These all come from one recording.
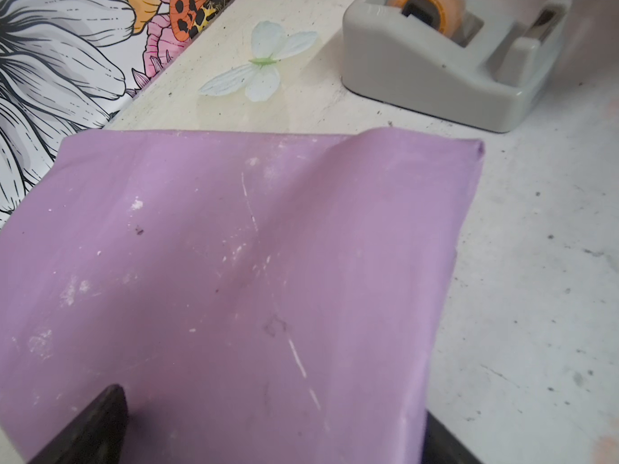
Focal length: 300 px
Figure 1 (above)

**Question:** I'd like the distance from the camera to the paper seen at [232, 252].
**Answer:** Roughly 106 millimeters.

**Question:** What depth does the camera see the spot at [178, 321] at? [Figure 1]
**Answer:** Roughly 98 millimeters.

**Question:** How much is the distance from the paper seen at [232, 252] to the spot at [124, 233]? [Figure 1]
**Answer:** Roughly 55 millimeters.

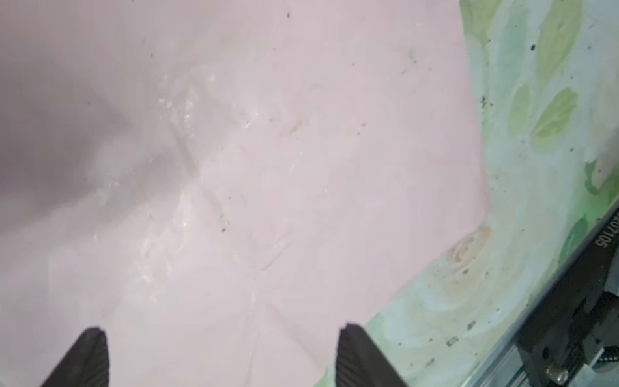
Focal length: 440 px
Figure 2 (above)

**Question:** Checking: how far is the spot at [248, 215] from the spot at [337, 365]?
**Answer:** Roughly 66 millimeters.

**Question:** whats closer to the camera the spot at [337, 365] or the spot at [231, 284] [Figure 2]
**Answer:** The spot at [337, 365].

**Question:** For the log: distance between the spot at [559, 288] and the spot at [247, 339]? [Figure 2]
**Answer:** Roughly 223 millimeters.

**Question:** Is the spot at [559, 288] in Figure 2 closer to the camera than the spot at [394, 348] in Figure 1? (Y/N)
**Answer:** N.

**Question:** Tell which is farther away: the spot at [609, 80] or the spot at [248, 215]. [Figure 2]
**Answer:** The spot at [609, 80].

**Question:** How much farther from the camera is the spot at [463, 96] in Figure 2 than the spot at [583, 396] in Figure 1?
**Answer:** 69 millimeters.

